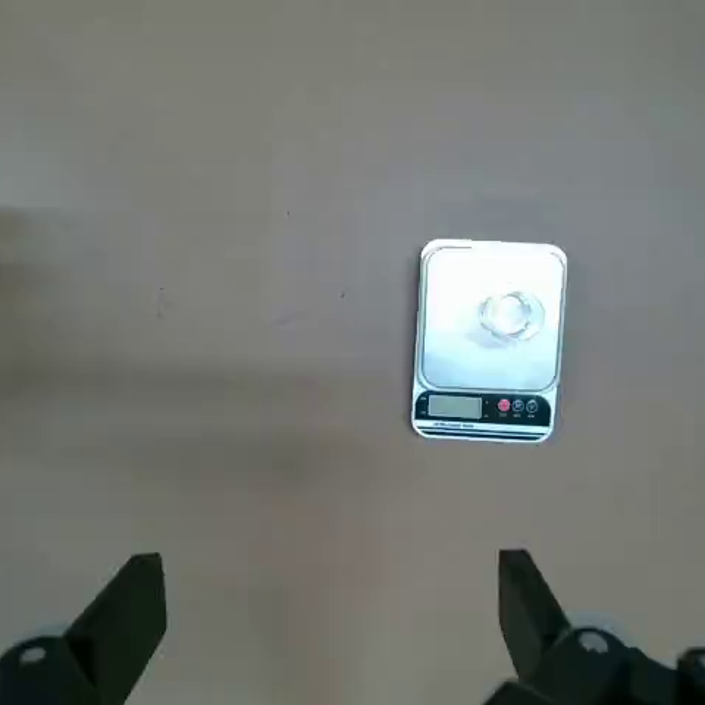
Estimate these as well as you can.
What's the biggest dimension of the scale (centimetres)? 20.2 centimeters, roughly.
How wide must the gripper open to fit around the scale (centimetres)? I'd put it at 14.4 centimeters.
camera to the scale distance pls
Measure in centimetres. It's about 56.5 centimeters away.
